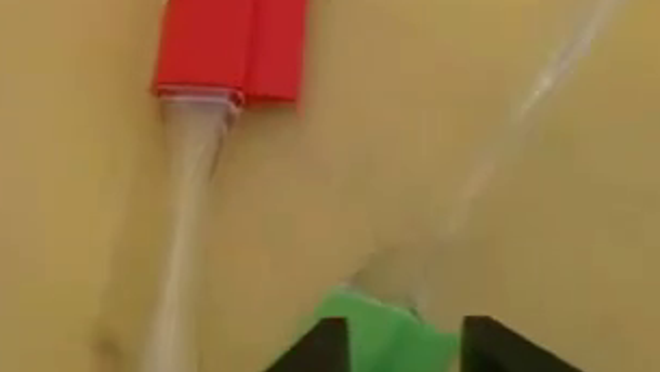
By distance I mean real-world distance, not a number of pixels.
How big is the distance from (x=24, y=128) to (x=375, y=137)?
0.268 feet

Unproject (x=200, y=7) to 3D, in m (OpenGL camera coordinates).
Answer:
(-0.030, 0.040, -0.162)

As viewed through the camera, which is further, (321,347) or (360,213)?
(360,213)

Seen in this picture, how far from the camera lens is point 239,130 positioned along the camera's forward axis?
16.4 cm

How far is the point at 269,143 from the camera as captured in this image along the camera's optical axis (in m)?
0.163

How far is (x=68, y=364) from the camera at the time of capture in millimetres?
141

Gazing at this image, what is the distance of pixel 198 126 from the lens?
16.0 cm

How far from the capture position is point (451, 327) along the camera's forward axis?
141mm

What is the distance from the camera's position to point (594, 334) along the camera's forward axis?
0.142 meters

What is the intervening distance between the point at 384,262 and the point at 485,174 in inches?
1.24

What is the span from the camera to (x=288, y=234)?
0.499ft

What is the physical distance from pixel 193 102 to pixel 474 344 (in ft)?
0.302

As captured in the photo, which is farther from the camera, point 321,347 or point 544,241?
point 544,241

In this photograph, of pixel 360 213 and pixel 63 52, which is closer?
pixel 360 213

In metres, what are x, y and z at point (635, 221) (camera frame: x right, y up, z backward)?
(0.066, -0.008, -0.152)

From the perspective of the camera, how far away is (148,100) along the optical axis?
0.168 m

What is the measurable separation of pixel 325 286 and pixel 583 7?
0.098m
